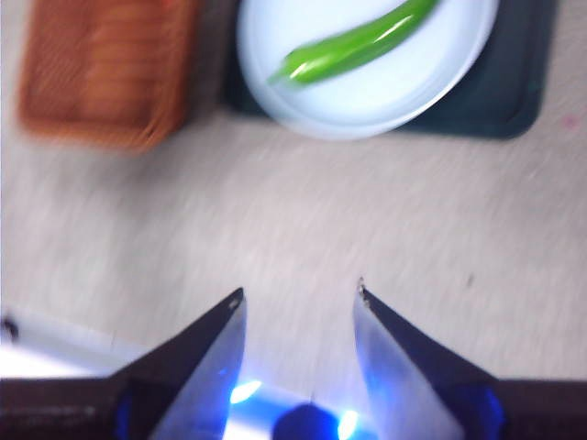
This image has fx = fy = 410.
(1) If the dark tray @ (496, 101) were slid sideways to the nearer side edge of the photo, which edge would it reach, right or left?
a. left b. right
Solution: b.
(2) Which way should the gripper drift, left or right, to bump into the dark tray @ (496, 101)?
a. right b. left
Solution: a.
